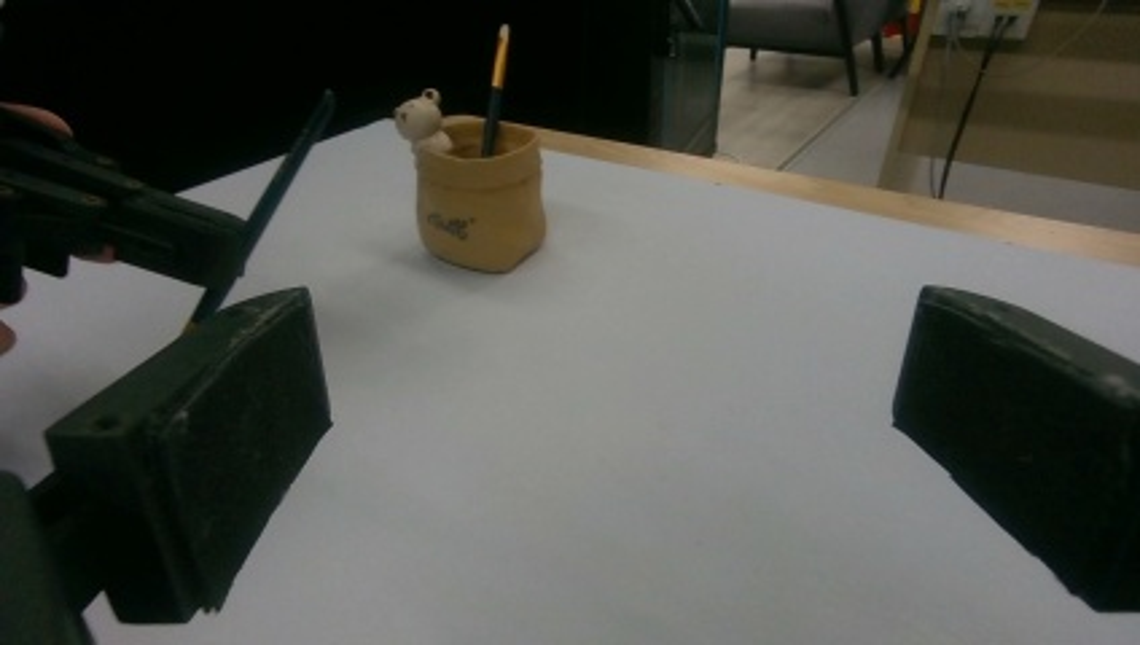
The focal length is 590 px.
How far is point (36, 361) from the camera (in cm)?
32.5
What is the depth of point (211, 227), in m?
0.216
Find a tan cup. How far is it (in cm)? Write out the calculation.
Position in the image: (479, 216)
Edge pixels: (418, 196), (539, 196)
Size in the image = 539 - 418 = 121 px
Real size ≈ 7.6 cm
Depth = focal length · real size / size in the image = 590 · 7.6 / 121 = 37.1 cm
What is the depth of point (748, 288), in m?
0.349
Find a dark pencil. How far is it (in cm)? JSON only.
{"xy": [496, 81], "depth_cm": 37.7}
